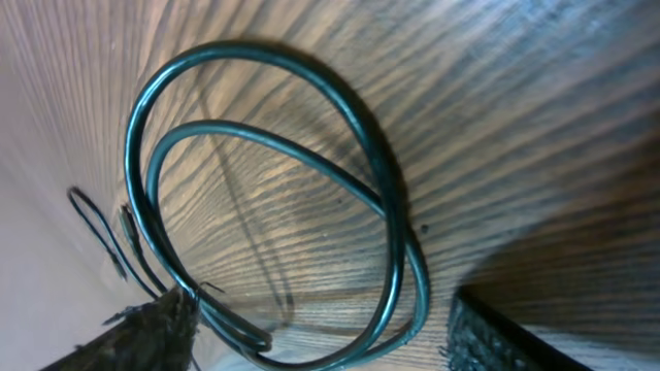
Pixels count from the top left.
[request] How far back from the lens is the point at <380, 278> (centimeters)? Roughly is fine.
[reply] It's roughly 12 centimeters from the lens.
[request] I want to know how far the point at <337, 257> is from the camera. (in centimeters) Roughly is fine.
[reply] Maybe 13 centimeters.
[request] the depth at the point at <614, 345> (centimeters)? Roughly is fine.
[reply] I'd say 8 centimeters.
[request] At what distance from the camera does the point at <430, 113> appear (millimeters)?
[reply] It's 74 millimeters away.
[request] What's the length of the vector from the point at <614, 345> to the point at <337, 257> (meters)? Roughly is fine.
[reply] Around 0.08 meters, point to point.
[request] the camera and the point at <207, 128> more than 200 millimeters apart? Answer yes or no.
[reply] No.
